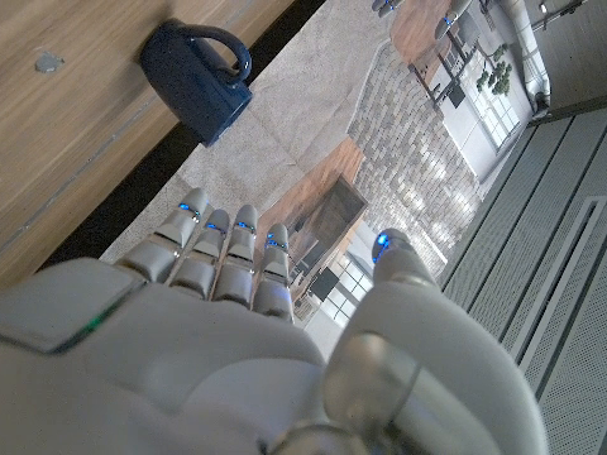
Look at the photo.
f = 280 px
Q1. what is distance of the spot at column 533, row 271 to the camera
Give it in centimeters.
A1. Relative to the camera, the spot at column 533, row 271 sits at a depth of 149.4 centimeters.

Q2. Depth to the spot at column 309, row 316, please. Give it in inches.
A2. The spot at column 309, row 316 is at a depth of 29.7 inches.

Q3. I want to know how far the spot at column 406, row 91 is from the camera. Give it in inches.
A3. The distance between the lens and the spot at column 406, row 91 is 34.3 inches.

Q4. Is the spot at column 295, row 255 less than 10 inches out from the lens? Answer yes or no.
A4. No

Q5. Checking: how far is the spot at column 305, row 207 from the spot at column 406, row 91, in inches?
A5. The spot at column 406, row 91 lies at a distance from the spot at column 305, row 207 of about 18.3 inches.

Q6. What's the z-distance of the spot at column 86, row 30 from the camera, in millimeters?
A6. The distance between the lens and the spot at column 86, row 30 is 200 millimeters.

